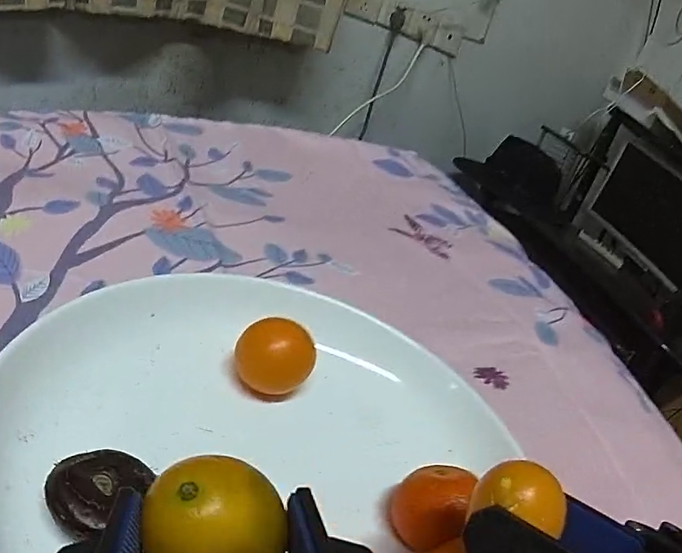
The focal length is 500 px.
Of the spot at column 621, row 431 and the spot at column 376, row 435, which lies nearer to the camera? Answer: spot at column 376, row 435
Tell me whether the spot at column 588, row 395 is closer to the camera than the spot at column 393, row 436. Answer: no
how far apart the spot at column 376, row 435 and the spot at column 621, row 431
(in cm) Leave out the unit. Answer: 24.8
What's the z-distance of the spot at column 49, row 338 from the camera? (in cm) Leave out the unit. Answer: 18.4
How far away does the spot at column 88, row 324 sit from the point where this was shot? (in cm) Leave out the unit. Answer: 20.5
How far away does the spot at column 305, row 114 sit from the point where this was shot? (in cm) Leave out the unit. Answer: 111.4
